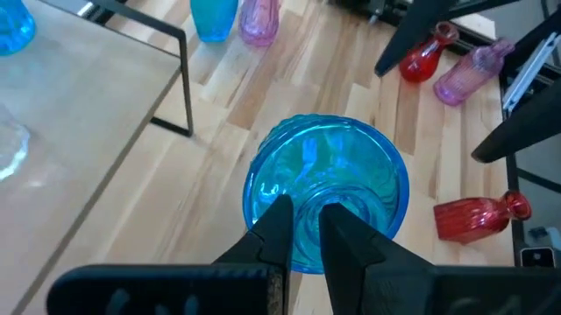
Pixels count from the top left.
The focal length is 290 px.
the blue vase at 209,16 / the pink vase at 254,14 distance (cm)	7.6
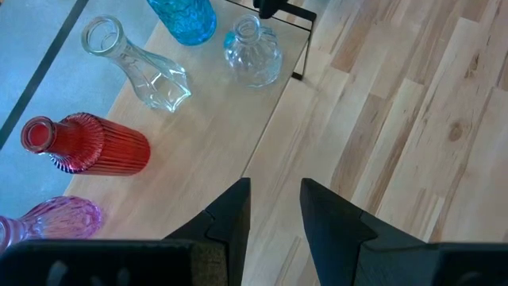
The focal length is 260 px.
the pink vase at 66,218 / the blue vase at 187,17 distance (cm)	25.0
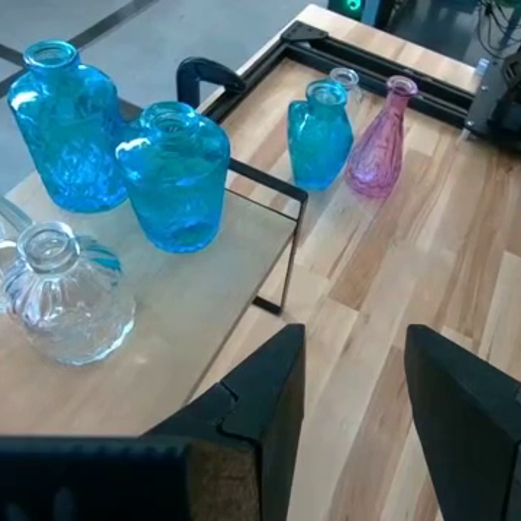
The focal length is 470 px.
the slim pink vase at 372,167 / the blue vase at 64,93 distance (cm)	36.9
